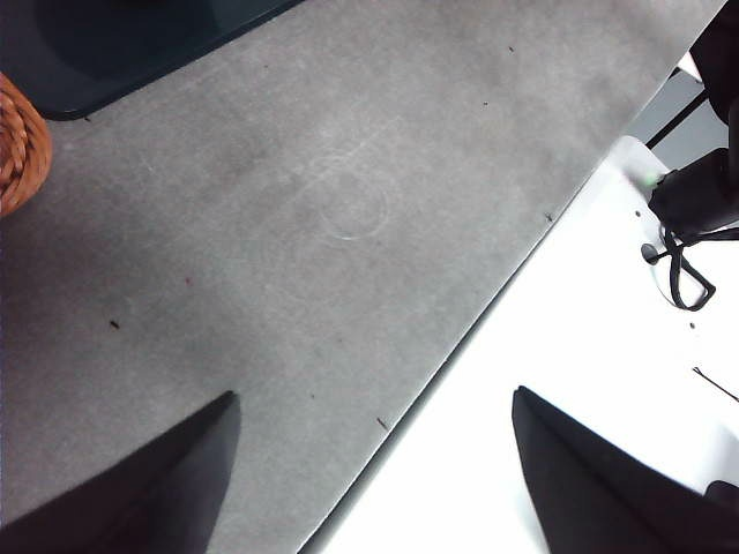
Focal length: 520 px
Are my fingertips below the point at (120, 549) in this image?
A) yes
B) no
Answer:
B)
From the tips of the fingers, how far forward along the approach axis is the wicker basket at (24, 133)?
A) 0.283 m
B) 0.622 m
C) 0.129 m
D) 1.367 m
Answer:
C)
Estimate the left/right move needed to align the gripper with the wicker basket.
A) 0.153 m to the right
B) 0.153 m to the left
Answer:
B)
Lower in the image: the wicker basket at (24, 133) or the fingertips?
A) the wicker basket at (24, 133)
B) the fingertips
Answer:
B)
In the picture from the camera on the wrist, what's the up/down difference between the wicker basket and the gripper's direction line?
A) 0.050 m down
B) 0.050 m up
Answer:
B)
